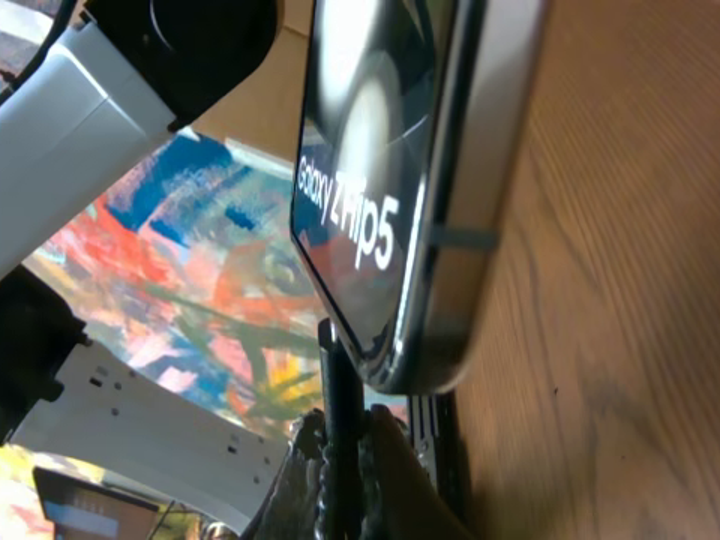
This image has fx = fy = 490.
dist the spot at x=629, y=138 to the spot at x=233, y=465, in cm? 40.1 centimeters
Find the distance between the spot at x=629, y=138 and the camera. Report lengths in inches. 16.0 inches
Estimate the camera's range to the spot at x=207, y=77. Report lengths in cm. 19.4 centimeters
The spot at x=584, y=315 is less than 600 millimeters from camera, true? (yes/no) Yes
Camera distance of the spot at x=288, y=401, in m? 1.328 meters
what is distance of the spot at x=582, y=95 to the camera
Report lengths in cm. 49.0 centimeters
